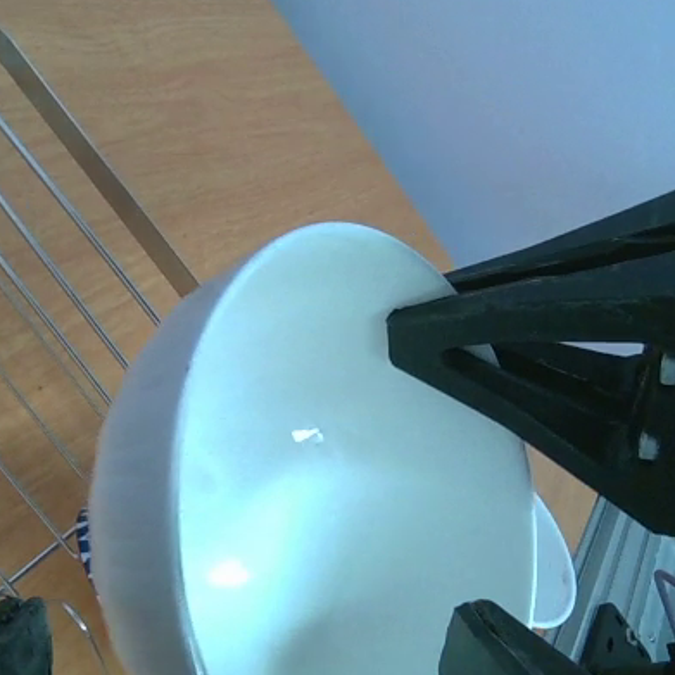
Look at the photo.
Tell me how much farther the gripper must advance to line up with the plain white bowl at (299, 506). Use inches. No need to be exact. Write numbers in words. Three inches
Whether the plain white bowl at (299, 506) is to the gripper's right. (yes/no) Yes
